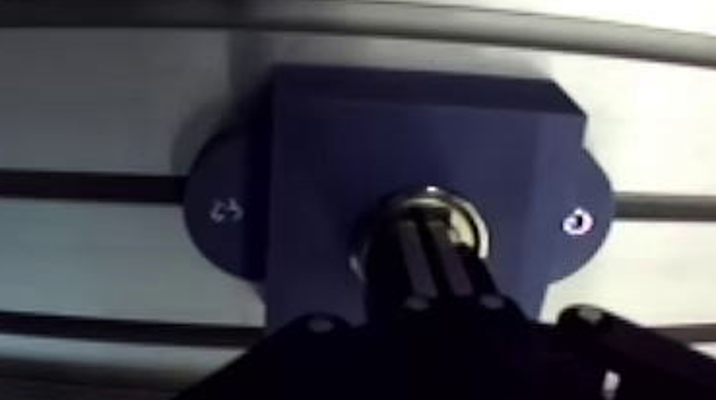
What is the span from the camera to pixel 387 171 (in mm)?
175

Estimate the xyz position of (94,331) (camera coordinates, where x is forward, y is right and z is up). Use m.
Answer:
(0.222, -0.082, -0.042)

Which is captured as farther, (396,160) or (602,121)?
(602,121)

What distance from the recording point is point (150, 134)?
7.49 inches

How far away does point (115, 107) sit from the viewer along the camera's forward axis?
18.6 centimetres

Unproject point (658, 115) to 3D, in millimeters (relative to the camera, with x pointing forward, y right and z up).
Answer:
(201, 87, 24)

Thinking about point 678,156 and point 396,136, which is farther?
point 678,156

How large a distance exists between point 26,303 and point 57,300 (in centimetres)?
1.1

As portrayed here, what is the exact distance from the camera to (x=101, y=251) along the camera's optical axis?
20.6 cm

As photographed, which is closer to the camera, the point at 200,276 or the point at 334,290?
the point at 334,290

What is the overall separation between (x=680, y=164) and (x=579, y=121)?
2.21 inches

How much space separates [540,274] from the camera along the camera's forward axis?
191 mm

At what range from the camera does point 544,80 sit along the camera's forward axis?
19.0 centimetres

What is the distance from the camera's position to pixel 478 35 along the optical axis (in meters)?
0.19

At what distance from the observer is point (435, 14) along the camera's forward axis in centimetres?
18.6

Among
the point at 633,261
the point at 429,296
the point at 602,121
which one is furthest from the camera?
the point at 633,261

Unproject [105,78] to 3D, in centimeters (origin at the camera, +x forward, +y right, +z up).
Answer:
(18.2, -6.4, 3.1)

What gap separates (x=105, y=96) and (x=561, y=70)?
0.12 m

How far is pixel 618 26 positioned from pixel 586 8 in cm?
1.4

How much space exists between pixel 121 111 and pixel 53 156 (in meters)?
0.02

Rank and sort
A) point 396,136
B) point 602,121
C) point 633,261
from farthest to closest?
point 633,261 > point 602,121 > point 396,136

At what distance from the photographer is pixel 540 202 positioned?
182 mm
